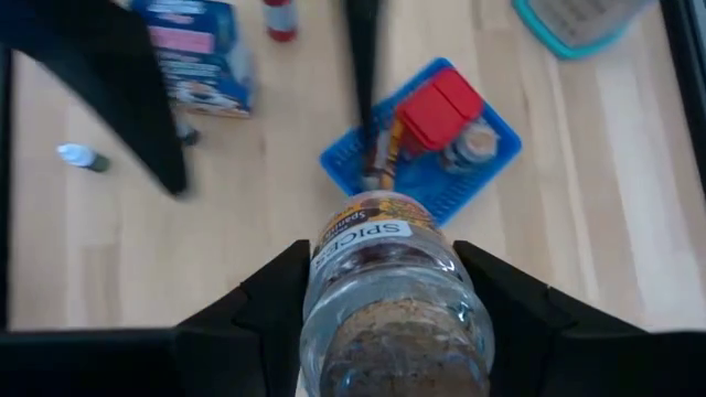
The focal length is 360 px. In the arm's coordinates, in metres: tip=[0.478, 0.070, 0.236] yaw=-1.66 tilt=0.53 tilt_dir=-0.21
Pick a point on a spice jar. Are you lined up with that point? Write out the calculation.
Spice jar: pixel (392, 293)
Going straight down, the gripper lands at: (385, 258)
Gap right in the picture ≈ -0.004 m
Gap up in the picture ≈ -0.007 m
Picture right, in the arm's axes = (cos(yaw), sin(yaw)) = (cos(-1.66), sin(-1.66)) = (-0.089, -0.996)
Picture up, in the arm's axes = (-sin(yaw), cos(yaw)) = (0.996, -0.089)
Move = gap right * picture right + gap up * picture up = -0.004 * (-0.089, -0.996) + (-0.007) * (0.996, -0.089) = (-0.007, 0.005) m
Target = tip + move = (0.478, 0.070) + (-0.007, 0.005) = (0.471, 0.075) m
Length of the move = sqrt((-0.007)^2 + 0.005^2) = 0.009 m
Lined up (within 0.02 m)? 0.009 < 0.02, so yes
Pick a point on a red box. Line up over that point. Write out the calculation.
Red box: pixel (439, 111)
Going straight down, the gripper lands at: (385, 258)
Gap right in the picture ≈ 0.073 m
Gap up in the picture ≈ 0.118 m
Picture right, in the arm's axes = (cos(yaw), sin(yaw)) = (cos(-1.66), sin(-1.66)) = (-0.089, -0.996)
Picture up, in the arm's axes = (-sin(yaw), cos(yaw)) = (0.996, -0.089)
Move = gap right * picture right + gap up * picture up = 0.073 * (-0.089, -0.996) + 0.118 * (0.996, -0.089) = (0.111, -0.083) m
Target = tip + move = (0.478, 0.070) + (0.111, -0.083) = (0.589, -0.013) m
Length of the move = sqrt(0.111^2 + (-0.083)^2) = 0.139 m
Lined up to begin with (within 0.02 m)? 0.139 >= 0.02, so no
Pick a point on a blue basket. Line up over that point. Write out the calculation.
Blue basket: pixel (487, 168)
Going straight down, the gripper lands at: (385, 258)
Gap right in the picture ≈ 0.127 m
Gap up in the picture ≈ 0.082 m
Picture right, in the arm's axes = (cos(yaw), sin(yaw)) = (cos(-1.66), sin(-1.66)) = (-0.089, -0.996)
Picture up, in the arm's axes = (-sin(yaw), cos(yaw)) = (0.996, -0.089)
Move = gap right * picture right + gap up * picture up = 0.127 * (-0.089, -0.996) + 0.082 * (0.996, -0.089) = (0.070, -0.134) m
Target = tip + move = (0.478, 0.070) + (0.070, -0.134) = (0.548, -0.064) m
Length of the move = sqrt(0.070^2 + (-0.134)^2) = 0.151 m
Lined up to begin with (within 0.02 m)? 0.151 >= 0.02, so no
